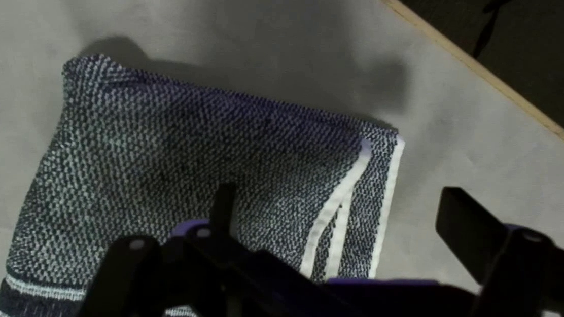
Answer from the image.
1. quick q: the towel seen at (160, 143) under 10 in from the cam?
yes
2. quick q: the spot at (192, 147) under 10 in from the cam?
yes
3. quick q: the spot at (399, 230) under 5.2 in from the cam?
no
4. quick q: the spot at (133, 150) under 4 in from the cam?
no
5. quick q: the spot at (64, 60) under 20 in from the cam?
yes
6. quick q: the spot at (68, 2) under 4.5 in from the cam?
no
